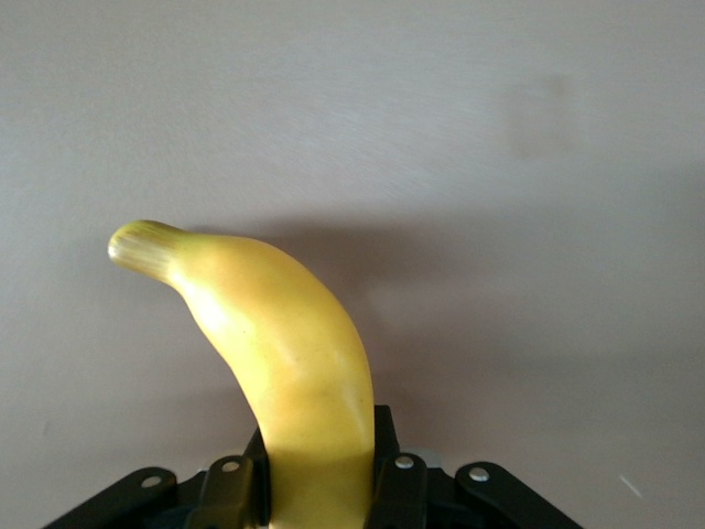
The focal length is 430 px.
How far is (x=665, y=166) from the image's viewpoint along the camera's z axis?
0.540 feet

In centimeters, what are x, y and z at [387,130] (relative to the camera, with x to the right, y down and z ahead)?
(1.2, -5.3, 16.4)

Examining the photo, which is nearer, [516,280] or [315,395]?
[315,395]

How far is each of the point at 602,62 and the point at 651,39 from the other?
1.9cm

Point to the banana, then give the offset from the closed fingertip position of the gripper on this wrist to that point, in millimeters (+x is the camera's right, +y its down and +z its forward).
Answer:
(296,352), offset (-6, -40, -47)

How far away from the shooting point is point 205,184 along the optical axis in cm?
16.8

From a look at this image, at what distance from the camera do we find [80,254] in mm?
174

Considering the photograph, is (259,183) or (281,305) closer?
(281,305)

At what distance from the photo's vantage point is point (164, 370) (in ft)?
0.601

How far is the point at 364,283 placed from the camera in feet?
0.573

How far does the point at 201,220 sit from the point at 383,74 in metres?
0.091

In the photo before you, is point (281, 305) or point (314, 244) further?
point (314, 244)

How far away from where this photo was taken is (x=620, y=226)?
0.169m

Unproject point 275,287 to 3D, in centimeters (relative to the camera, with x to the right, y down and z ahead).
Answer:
(-2.3, 0.5, 12.3)

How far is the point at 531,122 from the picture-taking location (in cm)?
16.3

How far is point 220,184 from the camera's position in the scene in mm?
168

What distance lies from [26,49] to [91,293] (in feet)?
0.315

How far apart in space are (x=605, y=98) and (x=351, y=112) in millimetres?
96
